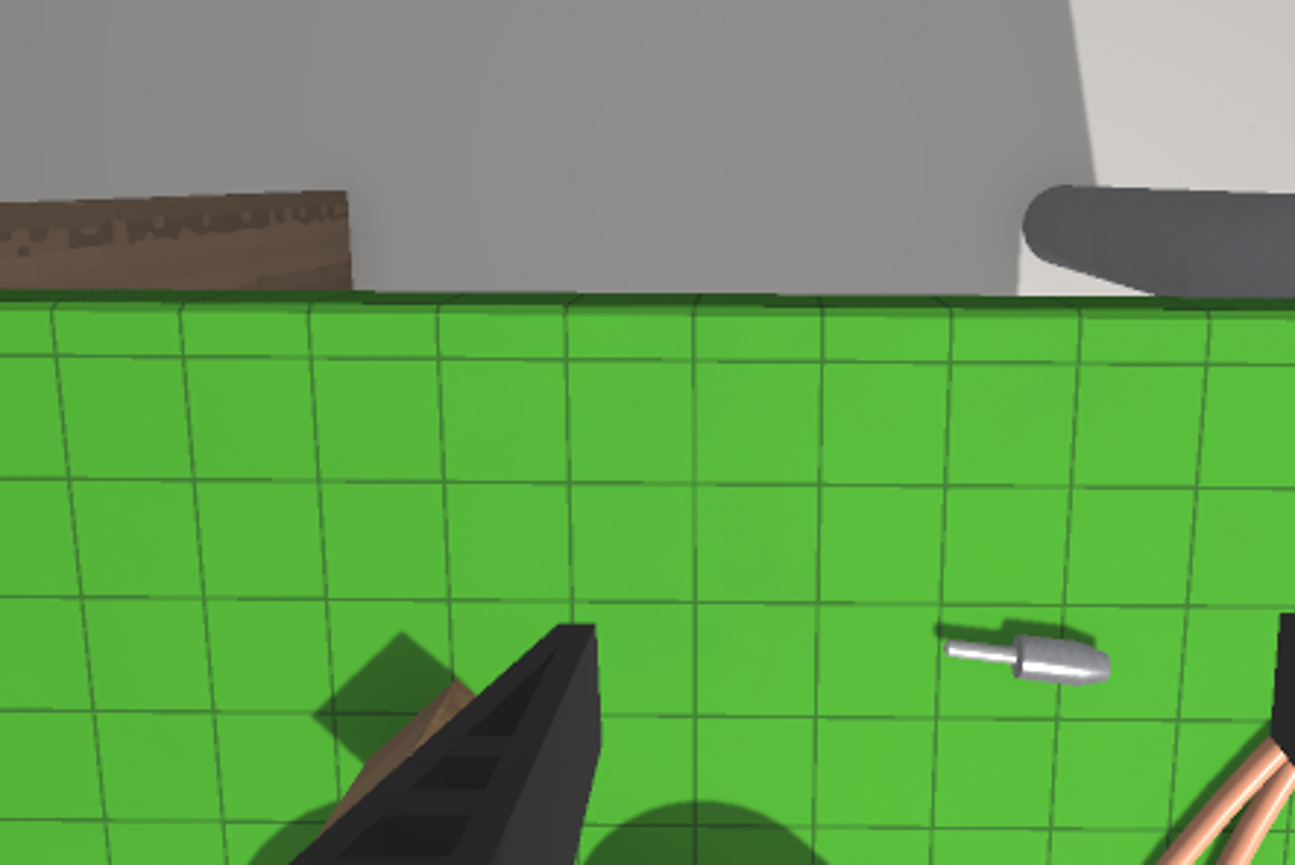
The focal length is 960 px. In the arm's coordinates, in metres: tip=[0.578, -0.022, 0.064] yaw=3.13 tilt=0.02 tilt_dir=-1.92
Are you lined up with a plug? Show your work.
Plug: at (1041, 658)
Going straight down, the gripper lands at: (850, 440)
Gap right in the picture ≈ 0.046 m
Gap up in the picture ≈ -0.052 m
Picture right, in the arm's axes = (cos(yaw), sin(yaw)) = (cos(3.13), sin(3.13)) = (-1.000, 0.012)
Picture up, in the arm's axes = (-sin(yaw), cos(yaw)) = (-0.012, -1.000)
Move = gap right · picture right + gap up · picture up = 0.046 · (-1.000, 0.012) + (-0.052) · (-0.012, -1.000) = (-0.045, 0.053) m
New position = tip + move = (0.578, -0.022) + (-0.045, 0.053) = (0.533, 0.031) m
Length of the move = √((-0.045)² + 0.053²) = 0.070 m
Lined up (within 0.02 m)? 0.070 ≥ 0.02, so no
